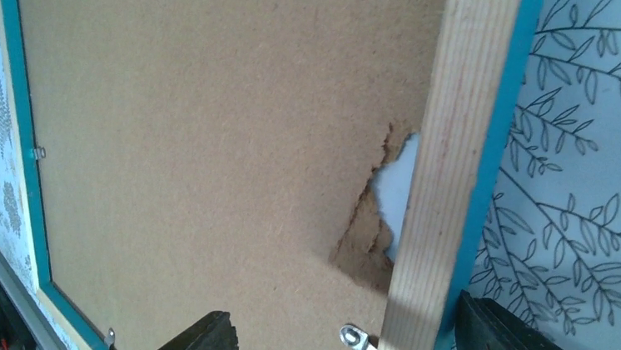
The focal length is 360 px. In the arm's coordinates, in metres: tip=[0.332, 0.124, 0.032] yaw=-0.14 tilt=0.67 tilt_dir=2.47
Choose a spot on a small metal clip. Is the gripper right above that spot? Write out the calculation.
Small metal clip: pixel (354, 337)
Spot straight below the gripper: (379, 306)
Offset right in the image: about -0.009 m
Offset up in the image: about -0.012 m
Image right, in the arm's axes = (cos(yaw), sin(yaw)) = (cos(-0.14), sin(-0.14)) = (0.990, -0.140)
Image up, in the arm's axes = (-sin(yaw), cos(yaw)) = (0.140, 0.990)
Move = offset right * image right + offset up * image up = -0.009 * (0.990, -0.140) + (-0.012) * (0.140, 0.990) = (-0.011, -0.011) m
Goal = tip + move = (0.332, 0.124) + (-0.011, -0.011) = (0.321, 0.113) m
Distance to move = sqrt((-0.011)^2 + (-0.011)^2) = 0.016 m
Lined up (within 0.02 m)? 0.016 < 0.02, so yes
